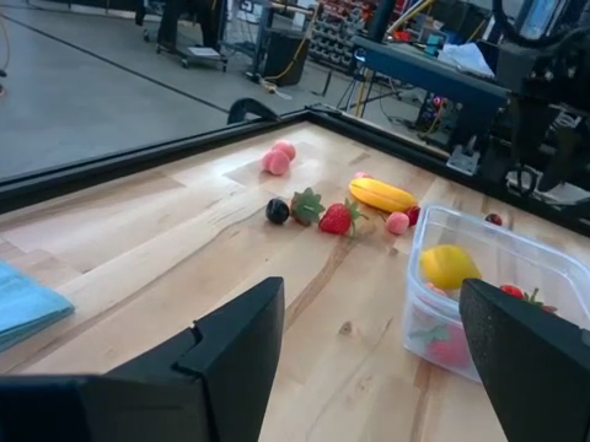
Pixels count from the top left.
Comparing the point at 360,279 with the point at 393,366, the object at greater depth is the point at 360,279.
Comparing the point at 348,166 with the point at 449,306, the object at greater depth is the point at 348,166.
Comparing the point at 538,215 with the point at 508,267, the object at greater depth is the point at 538,215.
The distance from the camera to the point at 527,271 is 412 millimetres.
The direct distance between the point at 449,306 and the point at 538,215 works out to 565 millimetres.
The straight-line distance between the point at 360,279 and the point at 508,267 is 177 millimetres.
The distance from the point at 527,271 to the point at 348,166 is 338 millimetres.
